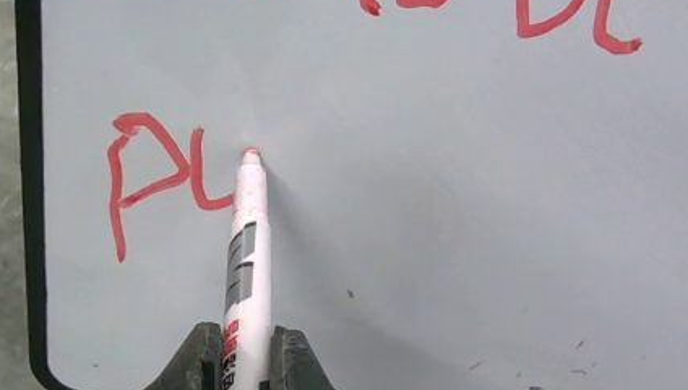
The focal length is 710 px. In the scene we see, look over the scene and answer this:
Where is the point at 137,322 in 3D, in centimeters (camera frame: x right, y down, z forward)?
(-6.8, 4.2, 22.4)

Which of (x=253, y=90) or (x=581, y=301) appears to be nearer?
(x=253, y=90)

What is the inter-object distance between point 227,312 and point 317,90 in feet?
0.229

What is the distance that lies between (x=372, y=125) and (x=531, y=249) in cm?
7.3

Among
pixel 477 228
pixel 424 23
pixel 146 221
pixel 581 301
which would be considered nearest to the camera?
pixel 424 23

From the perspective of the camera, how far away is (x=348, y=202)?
211 millimetres

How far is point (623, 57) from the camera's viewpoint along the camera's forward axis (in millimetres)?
196

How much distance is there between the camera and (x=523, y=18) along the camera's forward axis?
7.30 inches

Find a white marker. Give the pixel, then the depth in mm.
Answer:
[244,296], 145 mm

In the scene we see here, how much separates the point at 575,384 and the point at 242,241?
17.2 cm

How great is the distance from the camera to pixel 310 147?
19.8cm

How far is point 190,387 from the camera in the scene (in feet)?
0.347

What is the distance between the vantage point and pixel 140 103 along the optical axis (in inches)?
7.16

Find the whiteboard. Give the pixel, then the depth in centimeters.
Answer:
(555, 199), 22.1 centimeters

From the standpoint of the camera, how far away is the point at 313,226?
213mm

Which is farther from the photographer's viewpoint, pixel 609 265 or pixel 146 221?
pixel 609 265

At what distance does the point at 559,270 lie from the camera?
0.239m

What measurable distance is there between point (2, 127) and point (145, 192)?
118 mm

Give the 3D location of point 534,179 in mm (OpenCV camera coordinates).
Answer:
(56, -4, 216)
